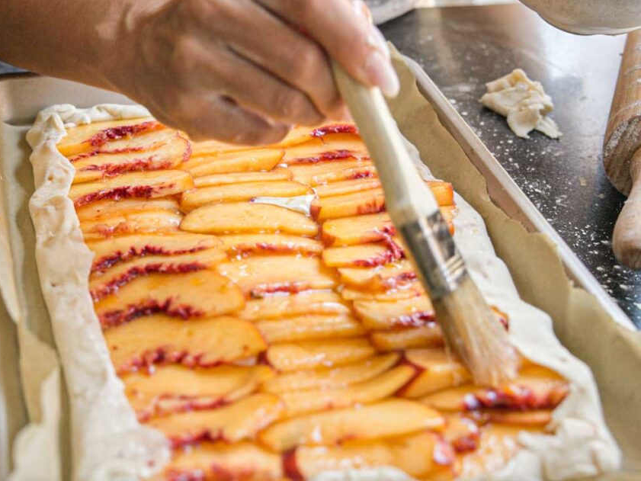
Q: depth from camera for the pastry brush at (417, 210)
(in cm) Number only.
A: 45.4
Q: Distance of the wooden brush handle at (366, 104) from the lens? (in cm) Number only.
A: 45.1
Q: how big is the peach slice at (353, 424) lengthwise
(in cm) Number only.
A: 7.0
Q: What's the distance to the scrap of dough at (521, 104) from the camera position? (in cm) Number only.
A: 69.8
